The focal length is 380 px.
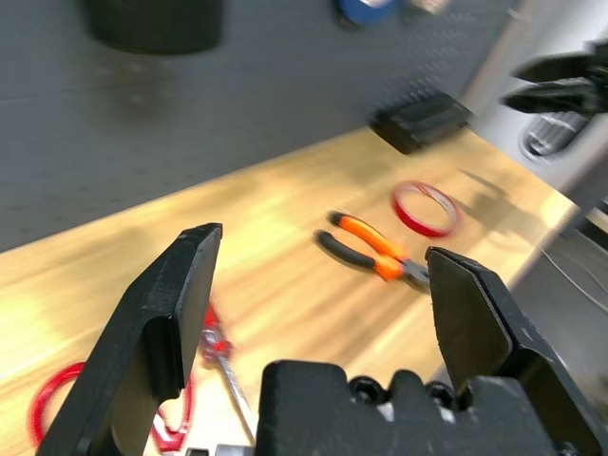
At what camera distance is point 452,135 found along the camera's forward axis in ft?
1.999

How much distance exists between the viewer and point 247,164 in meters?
0.426

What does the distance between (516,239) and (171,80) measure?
413 millimetres

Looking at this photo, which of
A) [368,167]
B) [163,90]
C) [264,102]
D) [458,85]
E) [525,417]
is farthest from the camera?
[458,85]

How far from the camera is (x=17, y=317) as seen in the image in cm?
27.8

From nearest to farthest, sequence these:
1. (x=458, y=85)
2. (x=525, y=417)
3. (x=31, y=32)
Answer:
1. (x=525, y=417)
2. (x=31, y=32)
3. (x=458, y=85)

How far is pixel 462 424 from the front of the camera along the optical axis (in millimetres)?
58

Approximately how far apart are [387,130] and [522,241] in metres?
0.235

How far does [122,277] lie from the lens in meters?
0.319

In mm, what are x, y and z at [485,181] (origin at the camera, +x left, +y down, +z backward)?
(-259, -70, -525)

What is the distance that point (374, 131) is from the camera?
566 millimetres

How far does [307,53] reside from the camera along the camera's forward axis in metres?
0.384

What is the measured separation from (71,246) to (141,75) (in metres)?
0.163

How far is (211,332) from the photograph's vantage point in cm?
29.3

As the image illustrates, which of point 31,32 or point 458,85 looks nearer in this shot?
point 31,32

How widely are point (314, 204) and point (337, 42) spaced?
0.588 ft

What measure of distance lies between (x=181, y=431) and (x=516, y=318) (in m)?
0.236

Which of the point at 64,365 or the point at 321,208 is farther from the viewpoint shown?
the point at 321,208

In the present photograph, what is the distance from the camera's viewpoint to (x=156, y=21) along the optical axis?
0.152 m

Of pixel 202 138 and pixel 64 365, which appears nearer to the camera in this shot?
pixel 64 365

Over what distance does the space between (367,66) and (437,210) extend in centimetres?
20.4

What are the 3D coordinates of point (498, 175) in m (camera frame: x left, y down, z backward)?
(-0.287, -0.082, -0.545)

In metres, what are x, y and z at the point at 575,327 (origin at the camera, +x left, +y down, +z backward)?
(-0.854, 0.300, -1.158)
